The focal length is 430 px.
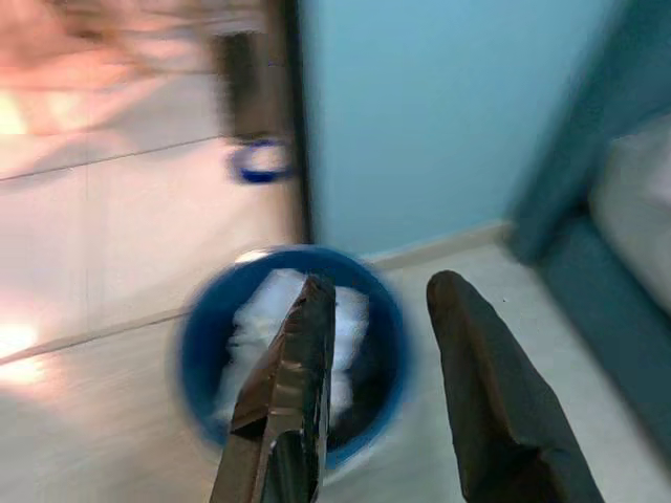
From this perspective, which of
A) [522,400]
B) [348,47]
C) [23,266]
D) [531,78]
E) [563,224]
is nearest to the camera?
[522,400]

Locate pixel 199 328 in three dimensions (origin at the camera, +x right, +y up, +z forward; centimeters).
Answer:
(-18.0, -9.5, 56.8)

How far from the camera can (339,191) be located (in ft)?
2.227

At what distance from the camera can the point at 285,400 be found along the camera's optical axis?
0.214 feet

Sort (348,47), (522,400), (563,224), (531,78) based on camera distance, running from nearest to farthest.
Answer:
(522,400) < (348,47) < (531,78) < (563,224)

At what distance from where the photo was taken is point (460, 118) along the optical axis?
61.7 cm

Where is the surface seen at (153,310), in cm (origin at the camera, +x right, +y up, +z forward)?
(-38.0, -11.4, 89.8)

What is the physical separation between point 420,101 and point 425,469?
1.956 feet

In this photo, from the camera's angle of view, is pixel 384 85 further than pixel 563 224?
No

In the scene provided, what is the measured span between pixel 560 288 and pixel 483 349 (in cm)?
90.2

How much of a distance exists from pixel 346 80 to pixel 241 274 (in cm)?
28.5

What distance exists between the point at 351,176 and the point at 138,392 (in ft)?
1.848

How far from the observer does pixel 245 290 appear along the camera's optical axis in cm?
61.4

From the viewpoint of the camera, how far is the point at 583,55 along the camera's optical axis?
576 mm

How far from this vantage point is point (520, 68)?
56.8cm

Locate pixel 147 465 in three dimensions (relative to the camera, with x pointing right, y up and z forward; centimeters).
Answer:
(-33.1, -36.5, 75.9)

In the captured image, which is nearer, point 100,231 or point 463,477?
point 463,477

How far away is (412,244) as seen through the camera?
2.877 ft

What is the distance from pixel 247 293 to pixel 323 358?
1.832 feet

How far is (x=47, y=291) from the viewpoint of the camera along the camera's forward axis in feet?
3.036

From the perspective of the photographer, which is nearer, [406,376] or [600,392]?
[406,376]

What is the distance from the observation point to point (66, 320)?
0.891 meters

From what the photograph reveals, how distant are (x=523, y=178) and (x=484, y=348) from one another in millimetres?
798
